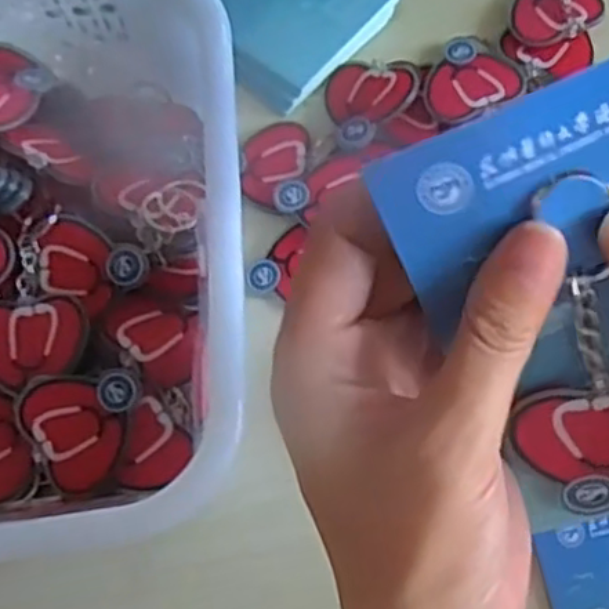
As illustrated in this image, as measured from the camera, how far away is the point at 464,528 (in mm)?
185

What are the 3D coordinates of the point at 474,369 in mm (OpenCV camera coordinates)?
(38, 15, 186)

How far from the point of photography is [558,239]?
0.597 feet

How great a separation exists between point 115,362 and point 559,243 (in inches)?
10.12

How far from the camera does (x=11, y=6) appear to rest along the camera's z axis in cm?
47.2

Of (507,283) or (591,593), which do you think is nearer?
(507,283)

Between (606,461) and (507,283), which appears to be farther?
(606,461)

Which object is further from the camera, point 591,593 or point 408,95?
point 408,95

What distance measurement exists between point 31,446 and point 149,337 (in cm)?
6.8

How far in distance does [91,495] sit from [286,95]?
22.3 cm

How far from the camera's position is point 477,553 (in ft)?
0.616

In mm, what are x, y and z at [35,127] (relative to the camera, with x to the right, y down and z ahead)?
(-126, -84, 438)

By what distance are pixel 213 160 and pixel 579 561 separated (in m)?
0.231

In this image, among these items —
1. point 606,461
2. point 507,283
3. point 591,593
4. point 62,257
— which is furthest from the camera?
point 62,257

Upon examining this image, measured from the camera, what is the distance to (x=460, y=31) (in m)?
0.464

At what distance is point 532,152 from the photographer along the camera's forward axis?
181mm

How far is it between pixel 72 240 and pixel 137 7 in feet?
0.392

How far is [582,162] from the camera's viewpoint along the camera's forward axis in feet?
0.601

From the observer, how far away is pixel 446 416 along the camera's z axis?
18.4cm

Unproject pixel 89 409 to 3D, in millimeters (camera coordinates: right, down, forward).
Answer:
(-91, 46, 385)

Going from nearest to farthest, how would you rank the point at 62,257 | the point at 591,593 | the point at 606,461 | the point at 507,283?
the point at 507,283 → the point at 606,461 → the point at 591,593 → the point at 62,257

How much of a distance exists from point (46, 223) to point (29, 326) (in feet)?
0.156

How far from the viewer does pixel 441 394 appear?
0.611ft
